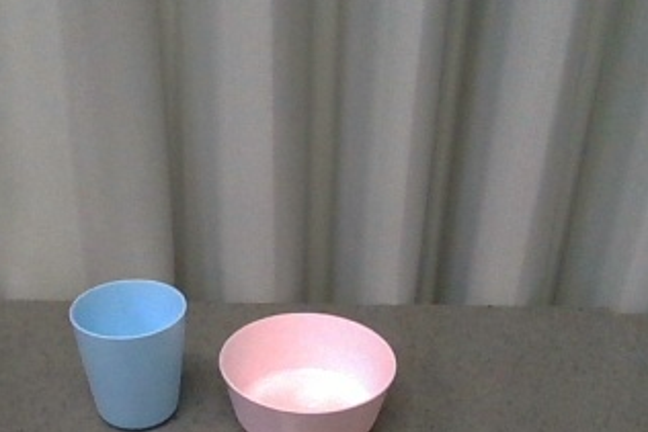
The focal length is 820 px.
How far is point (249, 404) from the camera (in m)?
0.53
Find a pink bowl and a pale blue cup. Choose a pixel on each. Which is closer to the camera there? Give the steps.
Pink bowl: pixel (308, 375), depth ≈ 61.2 cm
Pale blue cup: pixel (130, 394), depth ≈ 54.1 cm
Depths: 54.1 < 61.2
Closer to the camera: pale blue cup
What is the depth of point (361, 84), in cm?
64.4
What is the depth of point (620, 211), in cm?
68.3
